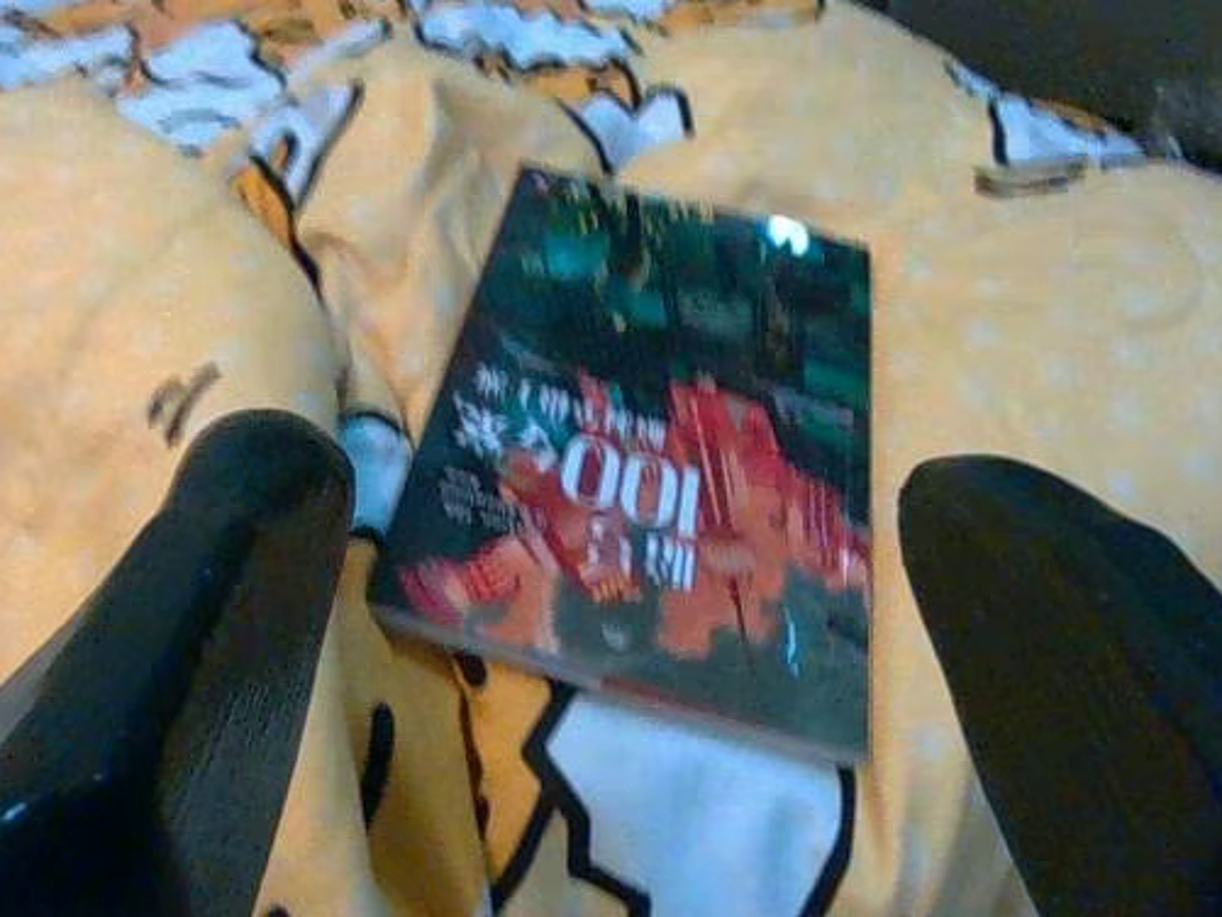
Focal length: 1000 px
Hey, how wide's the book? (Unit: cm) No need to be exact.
14
